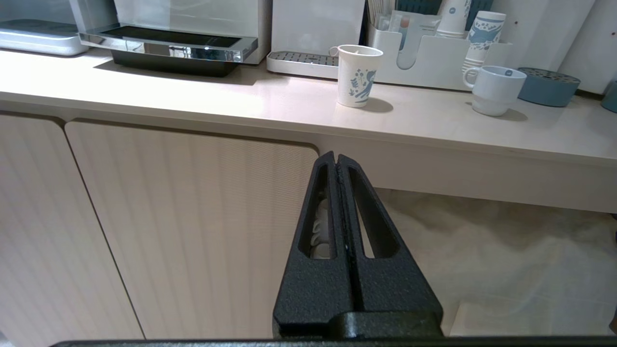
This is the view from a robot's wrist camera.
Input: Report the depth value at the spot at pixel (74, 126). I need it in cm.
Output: 48.7 centimetres.
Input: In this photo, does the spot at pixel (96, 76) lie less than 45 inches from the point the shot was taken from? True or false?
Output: True.
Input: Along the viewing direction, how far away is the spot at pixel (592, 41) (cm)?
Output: 70.5 centimetres.
